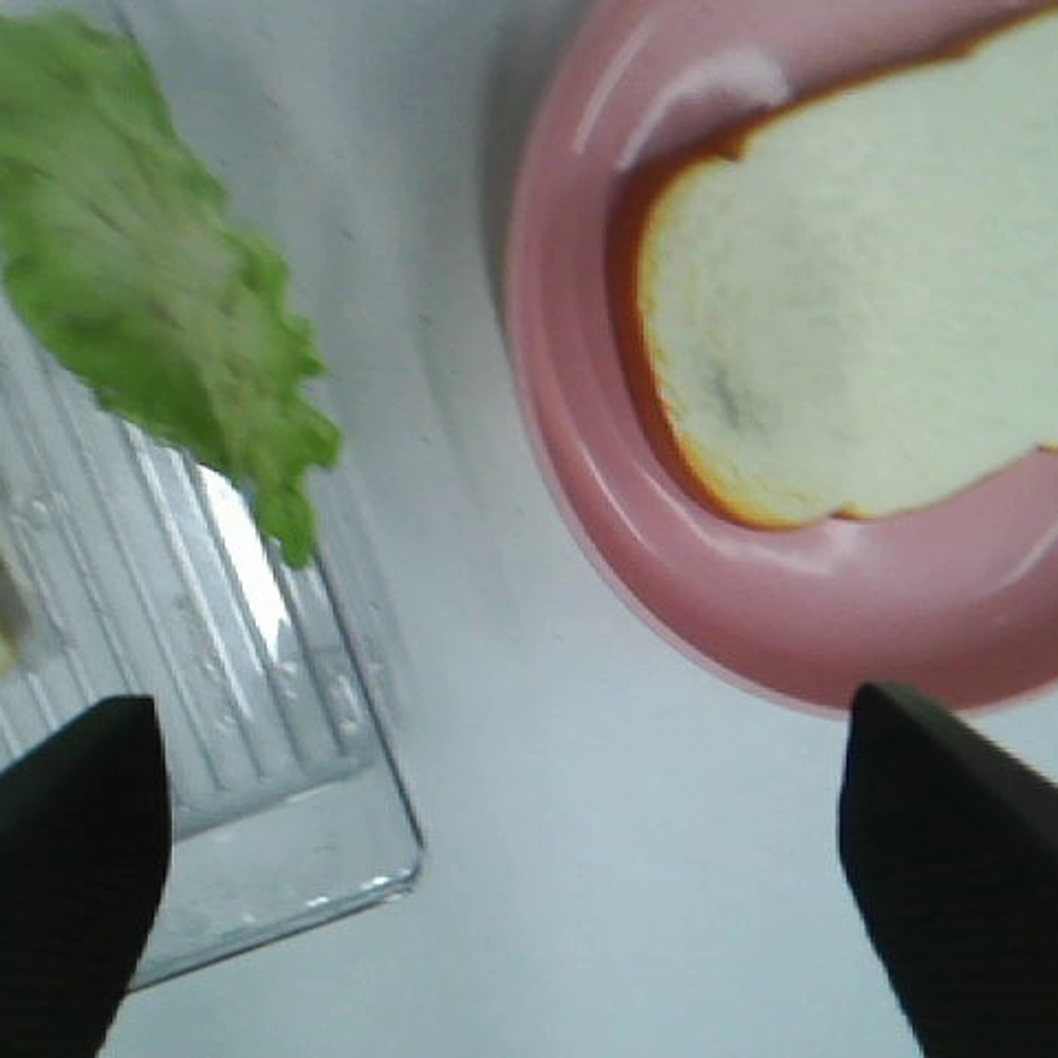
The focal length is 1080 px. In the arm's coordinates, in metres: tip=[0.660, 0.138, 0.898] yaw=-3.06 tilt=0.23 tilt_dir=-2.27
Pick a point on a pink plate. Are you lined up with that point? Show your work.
Pink plate: at (979, 596)
Where the gripper would land: (389, 473)
Gap right in the picture: about 0.163 m
Gap up in the picture: about -0.035 m
Picture right, in the arm's axes = (cos(yaw), sin(yaw)) = (cos(-3.06), sin(-3.06)) = (-0.997, -0.082)
Picture up, in the arm's axes = (-sin(yaw), cos(yaw)) = (0.082, -0.997)
Move = gap right * picture right + gap up * picture up = 0.163 * (-0.997, -0.082) + (-0.035) * (0.082, -0.997) = (-0.165, 0.022) m
Goal = tip + move = (0.660, 0.138) + (-0.165, 0.022) = (0.495, 0.160) m
Length of the move = sqrt((-0.165)^2 + 0.022^2) = 0.166 m
Lined up (within 0.02 m)? 0.166 >= 0.02, so no
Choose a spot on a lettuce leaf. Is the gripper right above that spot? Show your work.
Lettuce leaf: at (78, 159)
Where the gripper would land: (389, 473)
Gap right in the picture: about -0.062 m
Gap up in the picture: about 0.071 m
Picture right, in the arm's axes = (cos(yaw), sin(yaw)) = (cos(-3.06), sin(-3.06)) = (-0.997, -0.082)
Picture up, in the arm's axes = (-sin(yaw), cos(yaw)) = (0.082, -0.997)
Move = gap right * picture right + gap up * picture up = -0.062 * (-0.997, -0.082) + 0.071 * (0.082, -0.997) = (0.068, -0.066) m
Goal = tip + move = (0.660, 0.138) + (0.068, -0.066) = (0.728, 0.072) m
Length of the move = sqrt(0.068^2 + (-0.066)^2) = 0.095 m
Lined up (within 0.02 m)? 0.095 >= 0.02, so no
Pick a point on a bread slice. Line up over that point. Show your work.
Bread slice: at (882, 298)
Where the gripper would land: (389, 473)
Gap right in the picture: about 0.116 m
Gap up in the picture: about 0.047 m
Picture right, in the arm's axes = (cos(yaw), sin(yaw)) = (cos(-3.06), sin(-3.06)) = (-0.997, -0.082)
Picture up, in the arm's axes = (-sin(yaw), cos(yaw)) = (0.082, -0.997)
Move = gap right * picture right + gap up * picture up = 0.116 * (-0.997, -0.082) + 0.047 * (0.082, -0.997) = (-0.112, -0.056) m
Goal = tip + move = (0.660, 0.138) + (-0.112, -0.056) = (0.548, 0.082) m
Length of the move = sqrt((-0.112)^2 + (-0.056)^2) = 0.125 m
Lined up to begin with (within 0.02 m)? 0.125 >= 0.02, so no
